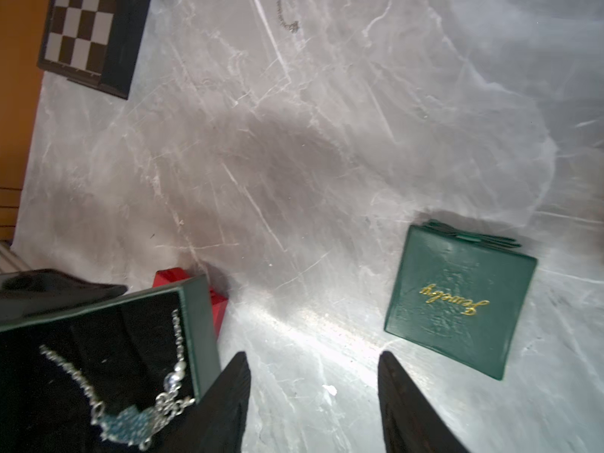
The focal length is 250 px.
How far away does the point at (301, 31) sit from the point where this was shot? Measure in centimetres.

Roughly 26.0 cm from the viewpoint.

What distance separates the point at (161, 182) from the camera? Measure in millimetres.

That's 344 mm.

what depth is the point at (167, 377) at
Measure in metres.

0.113 m.

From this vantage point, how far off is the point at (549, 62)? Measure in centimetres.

About 17.8 cm.

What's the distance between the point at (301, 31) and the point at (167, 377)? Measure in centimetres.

Looks like 29.6 cm.

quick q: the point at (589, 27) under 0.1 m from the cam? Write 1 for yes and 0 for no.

0

